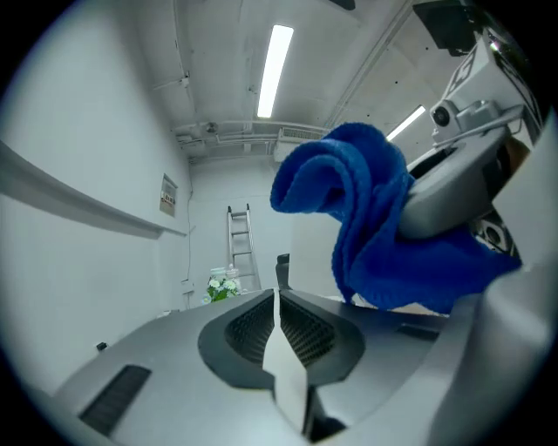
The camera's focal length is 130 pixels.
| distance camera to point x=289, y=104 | 1.87m |
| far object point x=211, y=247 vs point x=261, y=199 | point x=261, y=199 |
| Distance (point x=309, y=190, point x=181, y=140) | 2.83m |
